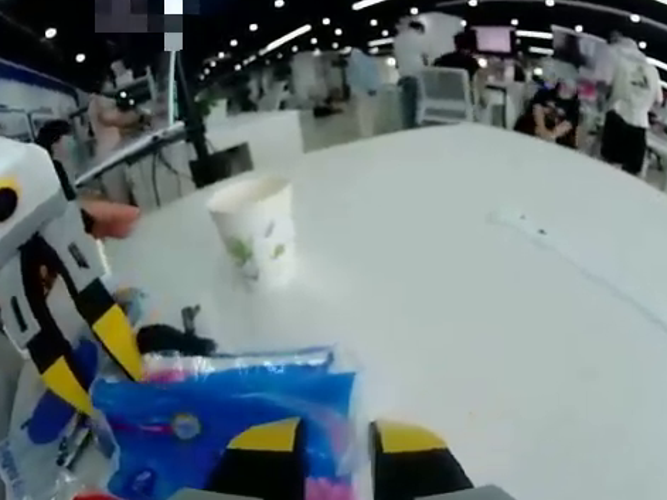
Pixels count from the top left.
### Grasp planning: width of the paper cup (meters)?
0.056

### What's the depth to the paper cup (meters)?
0.198

